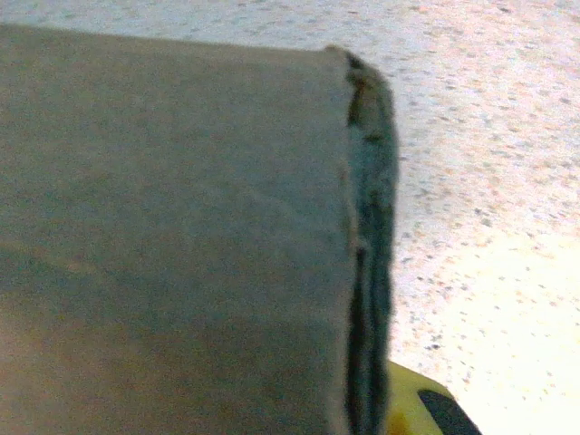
- How far would I have to move to get from the surface at (393,154) to the surface at (190,40) in a straight line?
- about 0.121 m
- Give me the range from the camera to the surface at (446,41).
- about 0.190 m
- distance from the surface at (103,24) to the surface at (446,41)?
- about 0.181 m
